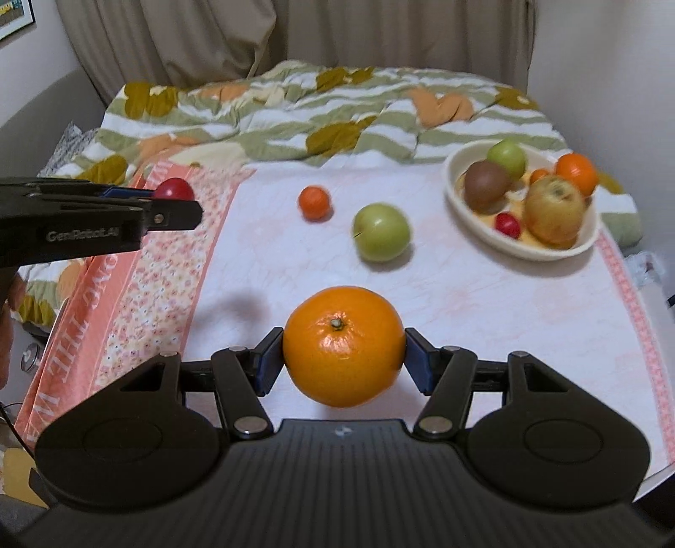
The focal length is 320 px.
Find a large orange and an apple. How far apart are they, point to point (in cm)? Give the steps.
Large orange: at (345, 337), depth ≈ 11.5 cm
Apple: at (380, 229), depth ≈ 27.3 cm
Offset in the image plane ≈ 6.4 cm
Depth offset = 27.3 - 11.5 = 15.8 cm
Distance = √(offset in the image plane² + depth offset²) = √(6.4² + 15.8²) = 17.0 cm
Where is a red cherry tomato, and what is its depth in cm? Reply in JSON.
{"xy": [174, 189], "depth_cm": 17.9}
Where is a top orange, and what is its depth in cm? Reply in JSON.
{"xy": [575, 168], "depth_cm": 28.0}
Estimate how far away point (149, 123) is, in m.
0.873
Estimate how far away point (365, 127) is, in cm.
77.3
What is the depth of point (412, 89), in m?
0.877
